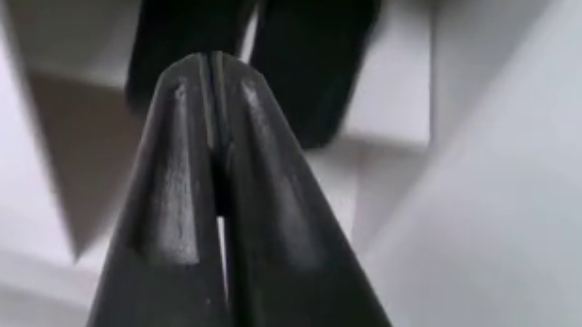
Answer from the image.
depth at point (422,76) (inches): 18.3
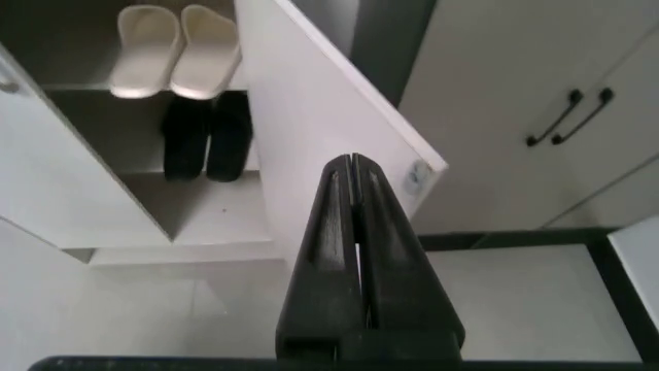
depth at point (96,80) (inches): 19.8
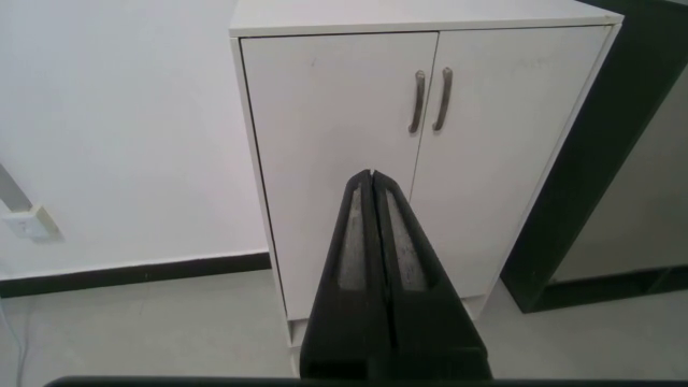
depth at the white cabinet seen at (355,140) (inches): 18.5
